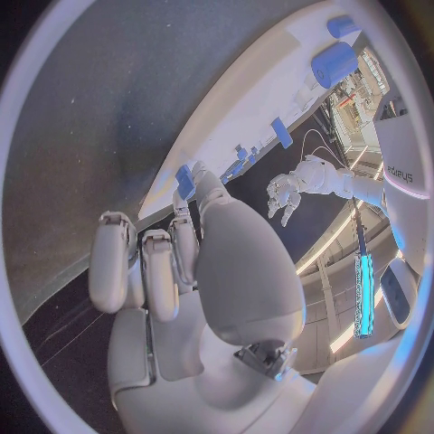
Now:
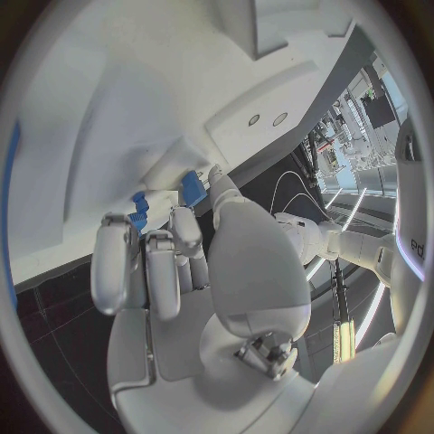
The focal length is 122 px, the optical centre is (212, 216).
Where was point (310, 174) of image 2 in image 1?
[329, 131]
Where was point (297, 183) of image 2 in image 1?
[319, 139]
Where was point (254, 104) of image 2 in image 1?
[297, 109]
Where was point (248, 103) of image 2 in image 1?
[295, 110]
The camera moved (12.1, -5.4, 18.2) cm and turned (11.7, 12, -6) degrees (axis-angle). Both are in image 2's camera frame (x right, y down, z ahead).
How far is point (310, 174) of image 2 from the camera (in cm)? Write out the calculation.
Same point in image 1: (329, 131)
Lens distortion: too large to triangulate
Depth by eye ≈ 55.1 cm
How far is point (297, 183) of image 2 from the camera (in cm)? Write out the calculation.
Same point in image 1: (319, 139)
Lens distortion: too large to triangulate
Depth by eye ≈ 61.0 cm
